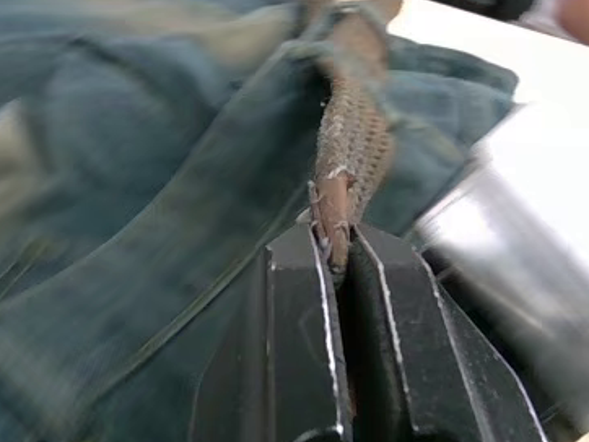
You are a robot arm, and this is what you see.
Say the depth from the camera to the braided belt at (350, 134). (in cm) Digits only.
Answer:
11.0
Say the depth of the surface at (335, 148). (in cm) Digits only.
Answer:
10.4
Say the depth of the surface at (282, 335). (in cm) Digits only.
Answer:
6.7
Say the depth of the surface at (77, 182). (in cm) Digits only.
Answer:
24.0
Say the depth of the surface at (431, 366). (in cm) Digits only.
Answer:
6.5
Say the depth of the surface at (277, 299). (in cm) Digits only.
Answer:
7.1
